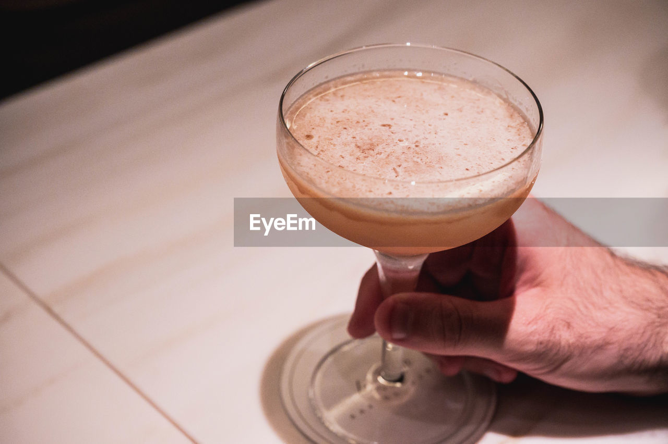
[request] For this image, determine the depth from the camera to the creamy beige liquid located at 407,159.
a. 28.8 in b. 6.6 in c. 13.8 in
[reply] c.
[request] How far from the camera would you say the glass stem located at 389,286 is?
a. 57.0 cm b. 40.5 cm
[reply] b.
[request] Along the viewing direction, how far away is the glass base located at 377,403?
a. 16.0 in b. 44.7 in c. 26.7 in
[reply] a.
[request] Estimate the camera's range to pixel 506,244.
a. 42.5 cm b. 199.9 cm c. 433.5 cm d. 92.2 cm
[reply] a.
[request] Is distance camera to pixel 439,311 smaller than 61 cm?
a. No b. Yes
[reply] b.
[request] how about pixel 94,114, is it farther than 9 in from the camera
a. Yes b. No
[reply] a.
